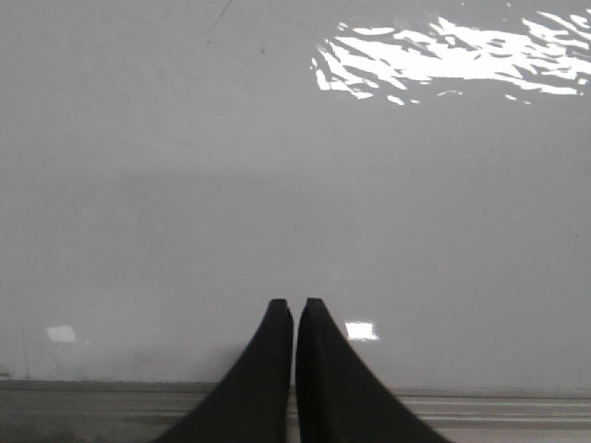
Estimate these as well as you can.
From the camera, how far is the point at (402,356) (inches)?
5.8
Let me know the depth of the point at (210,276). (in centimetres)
15.3
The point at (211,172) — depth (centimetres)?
15.8
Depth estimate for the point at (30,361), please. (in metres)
0.151
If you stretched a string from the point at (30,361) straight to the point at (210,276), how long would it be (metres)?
0.064
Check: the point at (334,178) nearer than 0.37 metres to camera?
Yes.
